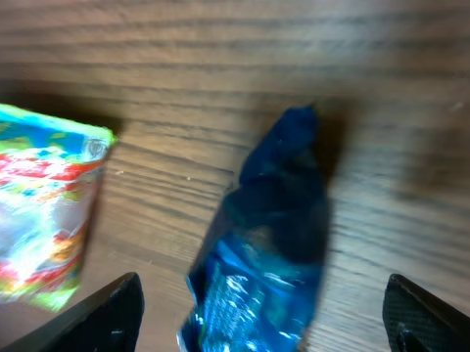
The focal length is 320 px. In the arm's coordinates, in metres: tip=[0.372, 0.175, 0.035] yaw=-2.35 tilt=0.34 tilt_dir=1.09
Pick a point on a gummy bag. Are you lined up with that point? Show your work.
Gummy bag: pixel (27, 155)
Spot straight below the gripper: (264, 282)
Offset right in the image ≈ -0.107 m
Offset up in the image ≈ 0.020 m
Image right, in the arm's axes = (cos(yaw), sin(yaw)) = (cos(-2.35), sin(-2.35)) = (-0.703, -0.711)
Image up, in the arm's axes = (-sin(yaw), cos(yaw)) = (0.711, -0.703)
Move = offset right × image right + offset up × image up = -0.107 × (-0.703, -0.711) + 0.020 × (0.711, -0.703) = (0.089, 0.062) m
New position = tip + move = (0.372, 0.175) + (0.089, 0.062) = (0.461, 0.237) m
Length of the move = √(0.089² + 0.062²) = 0.108 m
Lined up (within 0.02 m)? 0.108 ≥ 0.02, so no
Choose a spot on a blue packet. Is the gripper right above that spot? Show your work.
Blue packet: pixel (282, 184)
Spot straight below the gripper: (264, 282)
Offset right in the image ≈ -0.001 m
Offset up in the image ≈ 0.023 m
Image right, in the arm's axes = (cos(yaw), sin(yaw)) = (cos(-2.35), sin(-2.35)) = (-0.703, -0.711)
Image up, in the arm's axes = (-sin(yaw), cos(yaw)) = (0.711, -0.703)
Move = offset right × image right + offset up × image up = -0.001 × (-0.703, -0.711) + 0.023 × (0.711, -0.703) = (0.017, -0.015) m
New position = tip + move = (0.372, 0.175) + (0.017, -0.015) = (0.389, 0.160) m
Length of the move = √(0.017² + (-0.015)²) = 0.023 m
Lined up (within 0.02 m)? 0.023 ≥ 0.02, so no
